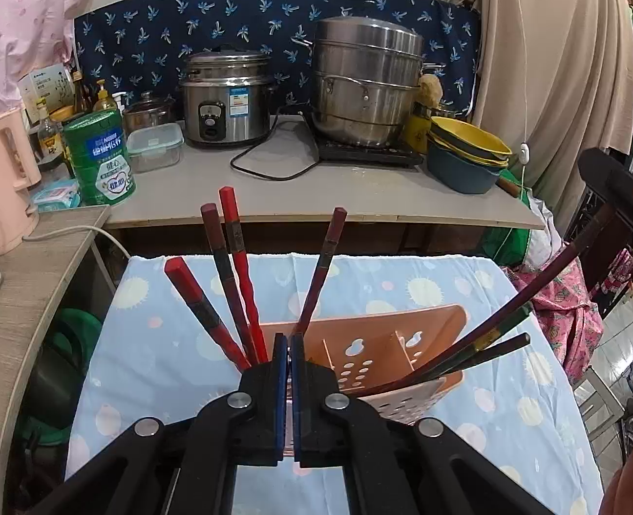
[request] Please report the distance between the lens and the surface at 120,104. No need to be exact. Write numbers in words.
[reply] Seven hundred fifty-two millimetres
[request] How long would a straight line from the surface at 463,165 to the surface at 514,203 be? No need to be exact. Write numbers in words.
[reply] Two hundred forty-four millimetres
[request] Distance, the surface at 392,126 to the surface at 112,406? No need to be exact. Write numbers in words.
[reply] Seven hundred eighty millimetres
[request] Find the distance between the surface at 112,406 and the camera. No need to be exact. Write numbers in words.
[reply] Two hundred forty-three millimetres
